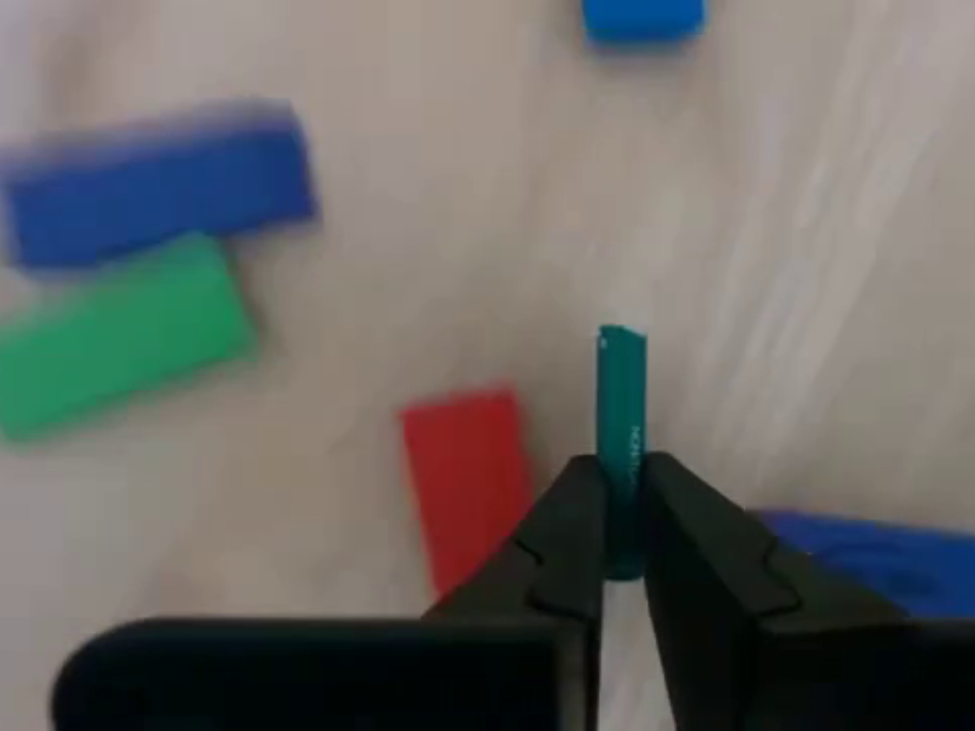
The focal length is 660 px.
If a laser pointer's dot moved from the blue eraser located at (106,191) to the red eraser located at (466,457) on a screen displaying this picture, would it travel left or right? right
Should I tell a person facing the camera to turn to their right from the red eraser located at (466,457) to find the blue eraser located at (106,191)? yes
If a scanner read this picture from top to bottom, which of the red eraser located at (466,457) or the blue eraser located at (106,191) would get scanned last? the red eraser
